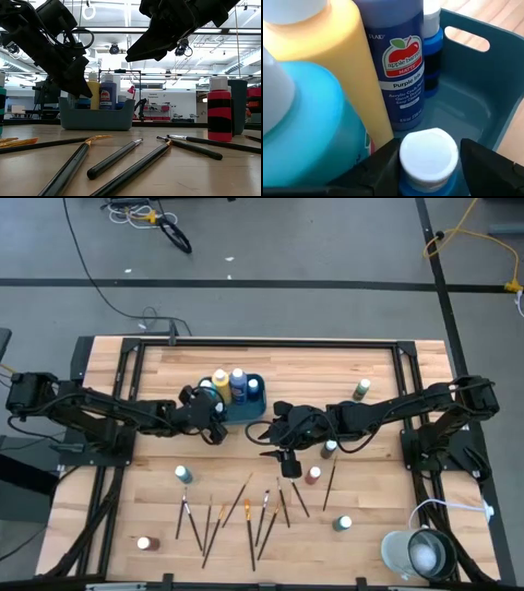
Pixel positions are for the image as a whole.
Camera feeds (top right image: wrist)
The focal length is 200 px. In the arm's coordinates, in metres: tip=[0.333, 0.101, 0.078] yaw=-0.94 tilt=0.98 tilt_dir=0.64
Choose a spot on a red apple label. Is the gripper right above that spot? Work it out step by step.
Red apple label: at (399, 62)
Going straight down, the gripper lands at: (432, 148)
Gap right in the image ≈ -0.019 m
Gap up in the image ≈ 0.054 m
Image right, in the arm's axes = (cos(yaw), sin(yaw)) = (cos(-0.94), sin(-0.94)) = (0.590, -0.808)
Image up, in the arm's axes = (-sin(yaw), cos(yaw)) = (0.808, 0.590)
Move = gap right * image right + gap up * image up = -0.019 * (0.590, -0.808) + 0.054 * (0.808, 0.590) = (0.032, 0.047) m
New position = tip + move = (0.333, 0.101) + (0.032, 0.047) = (0.365, 0.148) m
Length of the move = sqrt(0.032^2 + 0.047^2) = 0.057 m
Lined up (within 0.02 m)? 0.057 >= 0.02, so no
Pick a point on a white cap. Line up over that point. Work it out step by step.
White cap: at (427, 163)
Going straight down, the gripper lands at: (432, 148)
Gap right in the image ≈ -0.004 m
Gap up in the image ≈ -0.016 m
Image right, in the arm's axes = (cos(yaw), sin(yaw)) = (cos(-0.94), sin(-0.94)) = (0.590, -0.808)
Image up, in the arm's axes = (-sin(yaw), cos(yaw)) = (0.808, 0.590)
Move = gap right * image right + gap up * image up = -0.004 * (0.590, -0.808) + (-0.016) * (0.808, 0.590) = (-0.015, -0.006) m
New position = tip + move = (0.333, 0.101) + (-0.015, -0.006) = (0.318, 0.095) m
Length of the move = sqrt((-0.015)^2 + (-0.006)^2) = 0.016 m
Lined up to begin with (within 0.02 m)? 0.016 < 0.02, so yes
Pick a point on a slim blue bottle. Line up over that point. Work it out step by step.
Slim blue bottle: at (432, 43)
Going straight down, the gripper lands at: (432, 148)
Gap right in the image ≈ 0.005 m
Gap up in the image ≈ 0.099 m
Image right, in the arm's axes = (cos(yaw), sin(yaw)) = (cos(-0.94), sin(-0.94)) = (0.590, -0.808)
Image up, in the arm's axes = (-sin(yaw), cos(yaw)) = (0.808, 0.590)
Move = gap right * image right + gap up * image up = 0.005 * (0.590, -0.808) + 0.099 * (0.808, 0.590) = (0.083, 0.054) m
New position = tip + move = (0.333, 0.101) + (0.083, 0.054) = (0.416, 0.155) m
Length of the move = sqrt(0.083^2 + 0.054^2) = 0.099 m
Lined up to begin with (within 0.02 m)? 0.099 >= 0.02, so no
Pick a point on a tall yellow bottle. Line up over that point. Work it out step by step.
Tall yellow bottle: at (322, 50)
Going straight down, the gripper lands at: (432, 148)
Gap right in the image ≈ -0.043 m
Gap up in the image ≈ 0.015 m
Image right, in the arm's axes = (cos(yaw), sin(yaw)) = (cos(-0.94), sin(-0.94)) = (0.590, -0.808)
Image up, in the arm's axes = (-sin(yaw), cos(yaw)) = (0.808, 0.590)
Move = gap right * image right + gap up * image up = -0.043 * (0.590, -0.808) + 0.015 * (0.808, 0.590) = (-0.013, 0.044) m
New position = tip + move = (0.333, 0.101) + (-0.013, 0.044) = (0.320, 0.145) m
Length of the move = sqrt((-0.013)^2 + 0.044^2) = 0.046 m
Lined up to begin with (within 0.02 m)? 0.046 >= 0.02, so no
